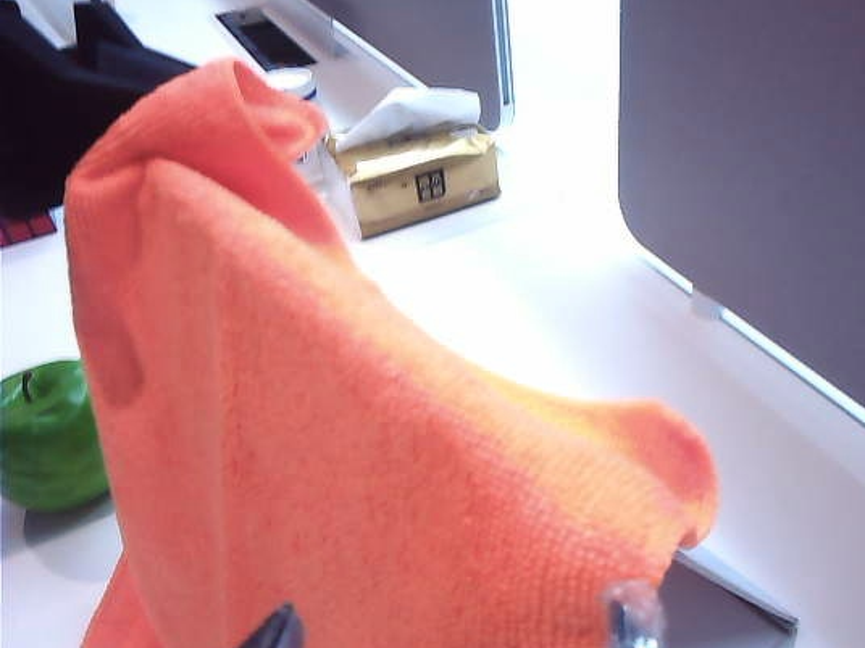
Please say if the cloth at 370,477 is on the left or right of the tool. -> left
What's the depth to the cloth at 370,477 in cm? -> 16.9 cm
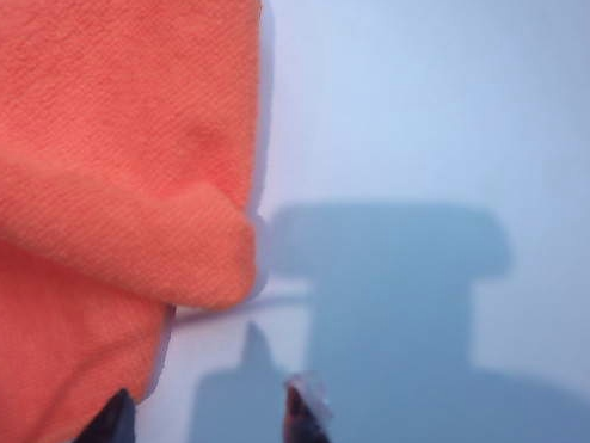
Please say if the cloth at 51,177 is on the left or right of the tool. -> left
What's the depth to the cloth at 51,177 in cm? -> 15.5 cm
